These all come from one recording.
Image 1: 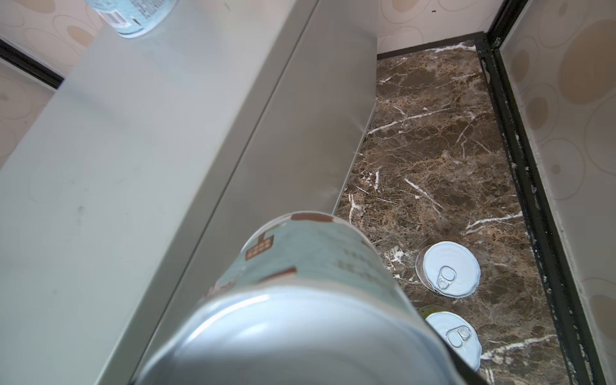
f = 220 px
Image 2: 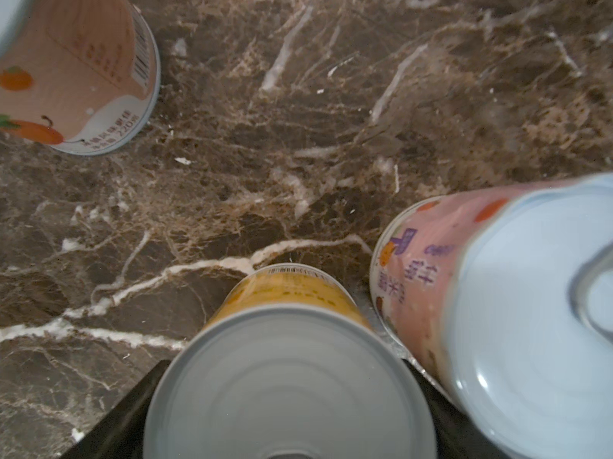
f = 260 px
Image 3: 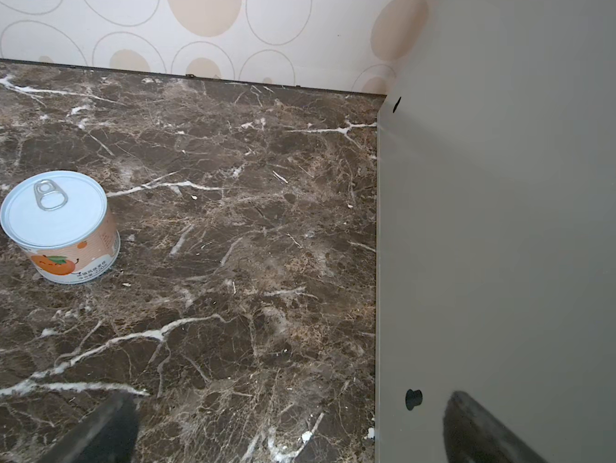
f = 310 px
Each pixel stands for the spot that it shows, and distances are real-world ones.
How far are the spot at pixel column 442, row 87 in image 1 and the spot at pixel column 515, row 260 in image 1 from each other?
345 mm
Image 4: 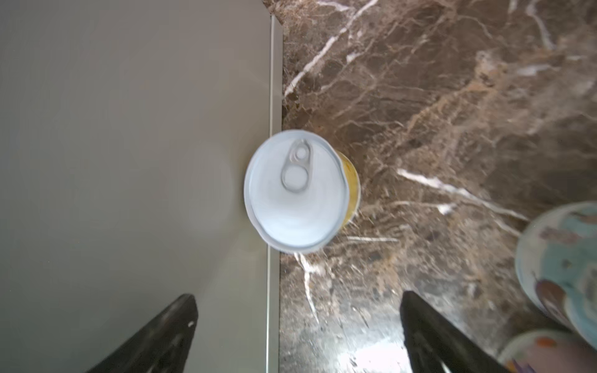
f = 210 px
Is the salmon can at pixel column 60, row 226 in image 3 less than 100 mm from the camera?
no
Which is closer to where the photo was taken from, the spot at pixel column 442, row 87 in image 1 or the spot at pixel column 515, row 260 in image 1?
the spot at pixel column 515, row 260 in image 1
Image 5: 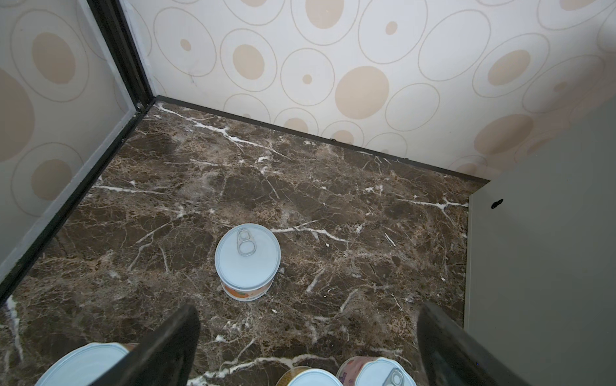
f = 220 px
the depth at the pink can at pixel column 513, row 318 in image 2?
70 mm
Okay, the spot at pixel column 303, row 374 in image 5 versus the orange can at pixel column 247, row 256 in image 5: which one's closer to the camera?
the spot at pixel column 303, row 374 in image 5
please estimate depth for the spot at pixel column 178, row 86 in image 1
153 mm
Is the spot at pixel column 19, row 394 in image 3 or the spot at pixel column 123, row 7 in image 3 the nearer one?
the spot at pixel column 19, row 394 in image 3
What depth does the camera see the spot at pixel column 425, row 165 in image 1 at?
433 mm
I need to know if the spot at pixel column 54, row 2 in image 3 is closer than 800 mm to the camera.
yes
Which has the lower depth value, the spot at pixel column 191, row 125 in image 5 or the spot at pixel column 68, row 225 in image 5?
the spot at pixel column 68, row 225 in image 5
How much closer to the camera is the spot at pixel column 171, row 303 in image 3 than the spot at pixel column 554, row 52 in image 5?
66 mm
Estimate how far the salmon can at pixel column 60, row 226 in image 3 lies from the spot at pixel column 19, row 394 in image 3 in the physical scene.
125 mm
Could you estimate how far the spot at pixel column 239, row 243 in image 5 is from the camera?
264 mm
